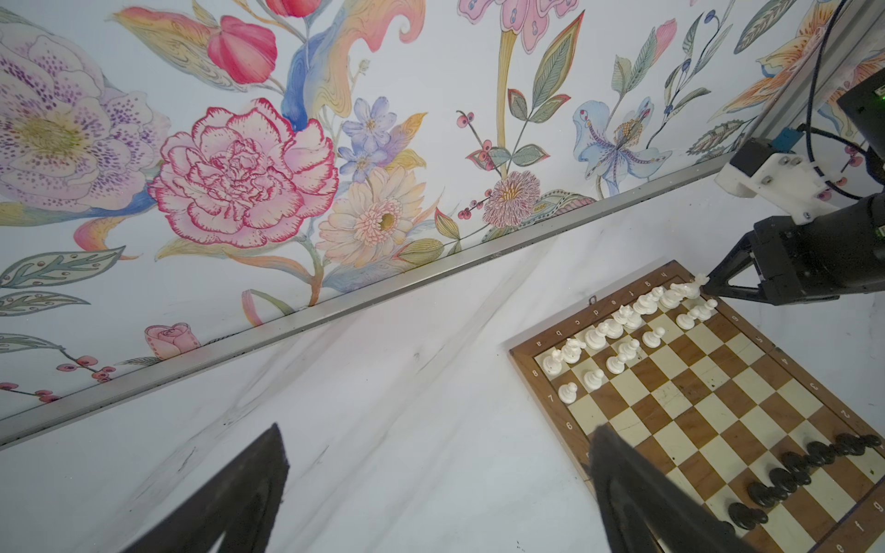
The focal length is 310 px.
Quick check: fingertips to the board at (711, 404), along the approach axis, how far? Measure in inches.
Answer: roughly 5.4 in
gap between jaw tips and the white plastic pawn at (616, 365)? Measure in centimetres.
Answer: roughly 27.8 cm
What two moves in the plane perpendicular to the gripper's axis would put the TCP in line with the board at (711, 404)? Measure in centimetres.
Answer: 25.3 cm to the right, then 14.3 cm down
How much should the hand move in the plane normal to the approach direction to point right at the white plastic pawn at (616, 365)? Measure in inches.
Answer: 7.0 in to the right, then 5.1 in down
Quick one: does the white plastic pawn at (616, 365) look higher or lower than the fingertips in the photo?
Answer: higher
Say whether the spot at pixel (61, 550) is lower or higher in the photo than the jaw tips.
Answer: lower
